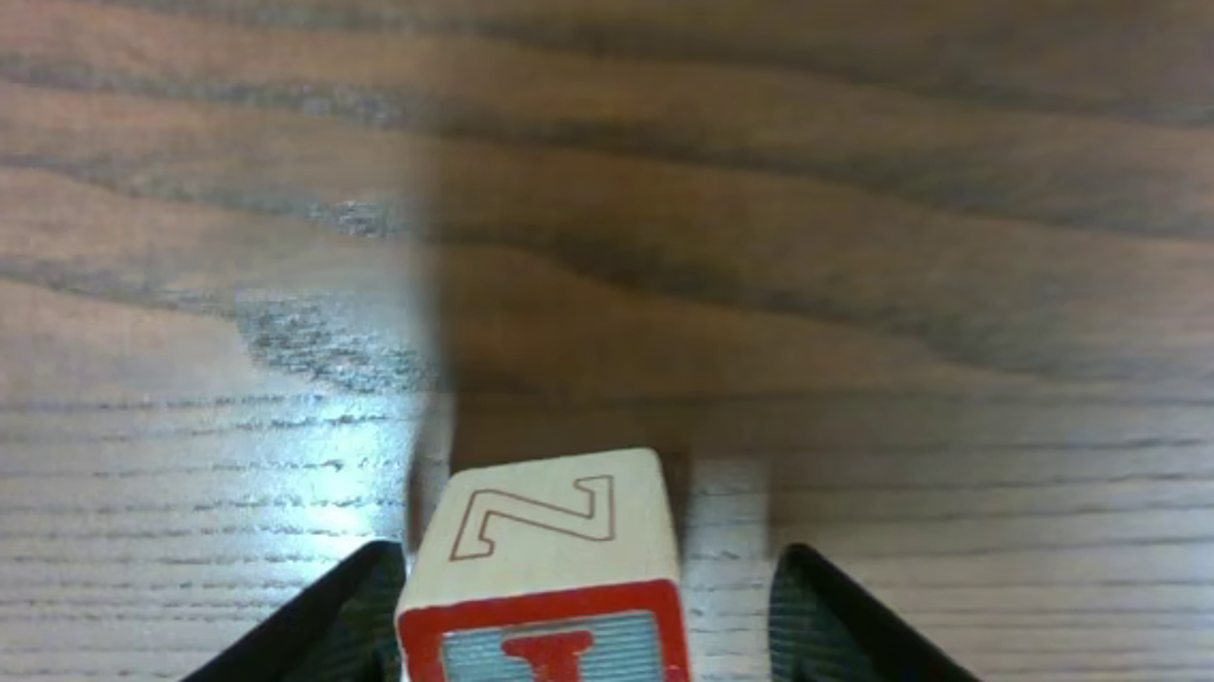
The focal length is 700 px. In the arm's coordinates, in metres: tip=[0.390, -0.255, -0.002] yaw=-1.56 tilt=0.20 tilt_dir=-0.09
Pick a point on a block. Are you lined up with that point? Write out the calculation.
Block: at (541, 623)
Spot straight below the gripper: (575, 577)
Error right in the picture ≈ -0.004 m
Error up in the picture ≈ 0.011 m (as if seen from straight overhead; perspective puts the point's pixel below the landing spot)
Picture right, in the arm's axes = (cos(yaw), sin(yaw)) = (cos(-1.56), sin(-1.56)) = (0.011, -1.000)
Picture up, in the arm's axes = (-sin(yaw), cos(yaw)) = (1.000, 0.011)
Move = error right × picture right + error up × picture up = -0.004 × (0.011, -1.000) + 0.011 × (1.000, 0.011) = (0.011, 0.004) m
New position = tip + move = (0.390, -0.255) + (0.011, 0.004) = (0.401, -0.251) m
Length of the move = √(0.011² + 0.004²) = 0.012 m
Lined up (within 0.02 m)? 0.012 < 0.02, so yes
